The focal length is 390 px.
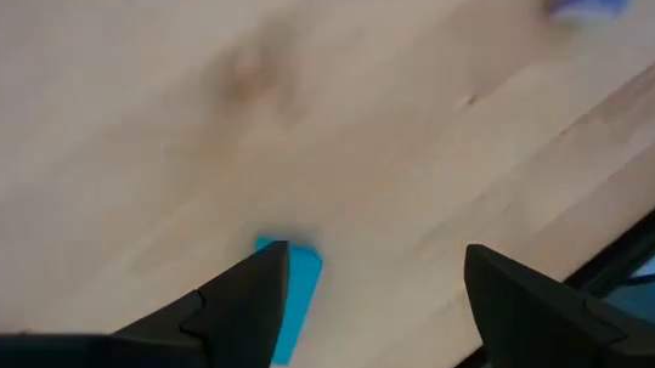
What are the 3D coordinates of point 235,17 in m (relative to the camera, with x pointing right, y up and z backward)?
(-0.042, 0.075, -0.180)

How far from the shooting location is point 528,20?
0.691ft

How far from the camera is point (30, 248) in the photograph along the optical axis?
18.1cm

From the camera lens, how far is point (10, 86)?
167 millimetres

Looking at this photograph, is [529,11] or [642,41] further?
[642,41]

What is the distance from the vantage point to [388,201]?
215 millimetres

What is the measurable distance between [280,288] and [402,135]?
13.6 centimetres

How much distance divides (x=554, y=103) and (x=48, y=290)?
0.285m

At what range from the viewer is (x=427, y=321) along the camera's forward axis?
239 mm

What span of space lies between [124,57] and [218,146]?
0.178 feet

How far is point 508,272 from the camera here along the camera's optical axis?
0.083m

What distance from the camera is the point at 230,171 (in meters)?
0.194

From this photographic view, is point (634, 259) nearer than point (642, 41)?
No

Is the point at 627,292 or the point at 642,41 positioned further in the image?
the point at 627,292

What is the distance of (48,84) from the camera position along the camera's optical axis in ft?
0.555

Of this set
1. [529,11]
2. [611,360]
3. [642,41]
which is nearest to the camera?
[611,360]

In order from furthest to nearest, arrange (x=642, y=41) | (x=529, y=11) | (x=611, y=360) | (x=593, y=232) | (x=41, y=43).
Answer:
(x=593, y=232) > (x=642, y=41) > (x=529, y=11) > (x=41, y=43) > (x=611, y=360)

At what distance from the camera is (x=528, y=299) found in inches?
2.88

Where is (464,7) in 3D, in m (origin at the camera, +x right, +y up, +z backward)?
(0.071, 0.091, -0.202)

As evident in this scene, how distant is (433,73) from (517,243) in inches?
4.72

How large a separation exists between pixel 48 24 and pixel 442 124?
0.187m

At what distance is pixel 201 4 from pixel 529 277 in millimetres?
168

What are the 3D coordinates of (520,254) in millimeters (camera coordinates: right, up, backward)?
(123, -45, -244)
